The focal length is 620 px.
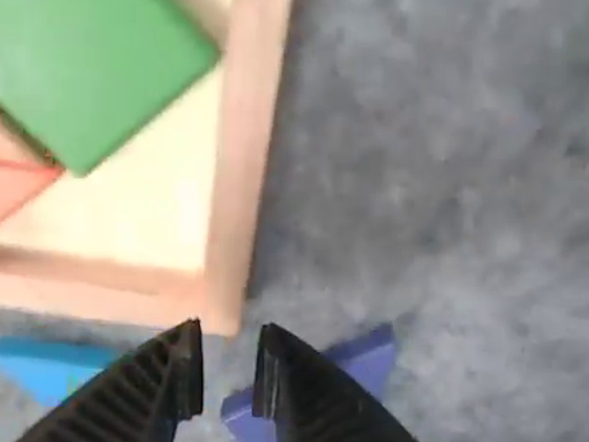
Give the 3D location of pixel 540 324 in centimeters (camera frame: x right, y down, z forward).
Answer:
(5.9, 2.5, 15.6)

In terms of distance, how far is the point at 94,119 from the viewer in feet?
0.371

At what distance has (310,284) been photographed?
0.148 meters

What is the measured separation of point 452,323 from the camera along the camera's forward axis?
15.5cm

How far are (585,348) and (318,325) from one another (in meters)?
0.066

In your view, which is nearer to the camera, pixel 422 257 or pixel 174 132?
pixel 174 132

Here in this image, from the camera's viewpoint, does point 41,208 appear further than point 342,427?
Yes

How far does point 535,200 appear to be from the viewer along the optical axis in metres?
0.140

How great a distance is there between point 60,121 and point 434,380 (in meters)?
0.111

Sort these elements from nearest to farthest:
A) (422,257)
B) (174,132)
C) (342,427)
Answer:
(342,427)
(174,132)
(422,257)

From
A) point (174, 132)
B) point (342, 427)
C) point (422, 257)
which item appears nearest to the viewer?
point (342, 427)

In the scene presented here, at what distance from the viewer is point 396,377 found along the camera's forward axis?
16.2 cm

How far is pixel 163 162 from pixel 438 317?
0.252 feet

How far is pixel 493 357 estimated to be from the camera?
0.526ft

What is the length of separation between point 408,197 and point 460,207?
0.038 feet

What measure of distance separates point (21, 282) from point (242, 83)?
66 mm

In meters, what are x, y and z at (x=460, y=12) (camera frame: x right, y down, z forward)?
(0.031, -0.039, 0.120)

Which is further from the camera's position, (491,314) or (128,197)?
(491,314)

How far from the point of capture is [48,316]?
0.147 metres

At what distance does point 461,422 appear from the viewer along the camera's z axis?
17.0cm

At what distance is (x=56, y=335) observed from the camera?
5.89 inches

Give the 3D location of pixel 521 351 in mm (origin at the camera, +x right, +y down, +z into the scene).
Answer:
(56, 33, 160)
